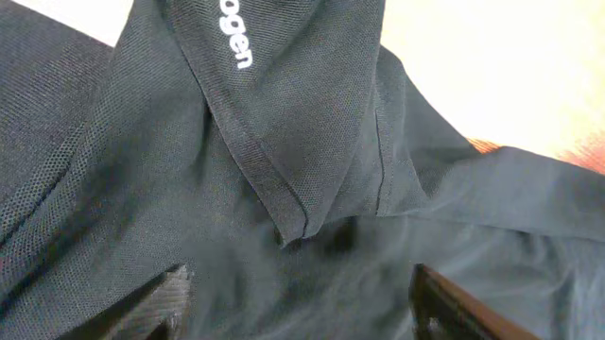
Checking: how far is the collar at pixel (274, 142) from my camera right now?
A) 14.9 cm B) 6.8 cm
A
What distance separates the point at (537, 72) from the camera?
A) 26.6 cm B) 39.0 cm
A
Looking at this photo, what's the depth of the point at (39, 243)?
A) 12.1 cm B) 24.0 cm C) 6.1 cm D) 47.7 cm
A
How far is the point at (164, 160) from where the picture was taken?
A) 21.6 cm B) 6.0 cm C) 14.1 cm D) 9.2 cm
C
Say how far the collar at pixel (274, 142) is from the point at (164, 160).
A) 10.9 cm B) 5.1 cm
B
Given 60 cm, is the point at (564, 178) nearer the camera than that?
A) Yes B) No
A
